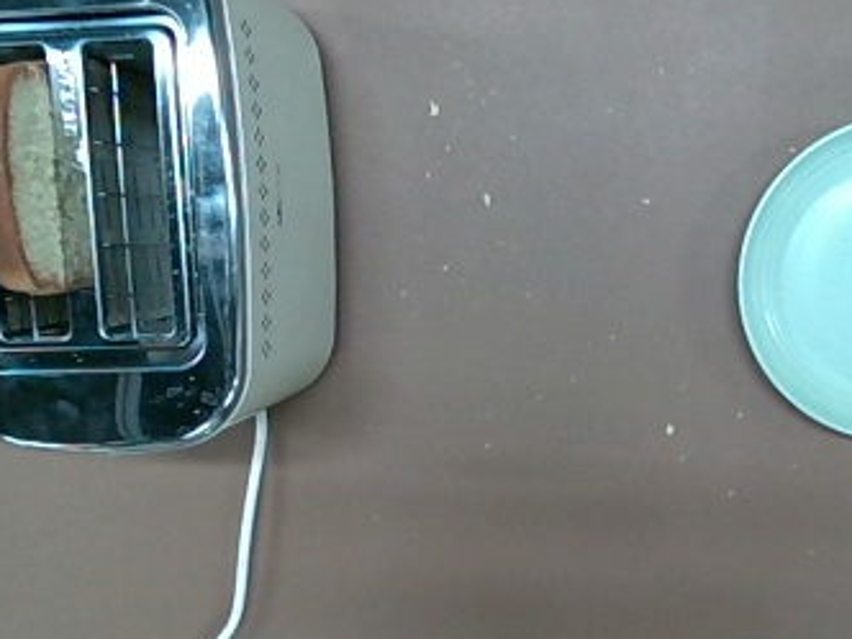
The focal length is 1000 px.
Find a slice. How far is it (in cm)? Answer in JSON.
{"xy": [26, 186], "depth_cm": 43.0}
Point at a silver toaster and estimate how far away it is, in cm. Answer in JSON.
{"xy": [180, 73], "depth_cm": 45.2}
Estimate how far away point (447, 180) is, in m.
0.630
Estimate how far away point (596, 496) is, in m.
0.649
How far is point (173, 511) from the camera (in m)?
0.669
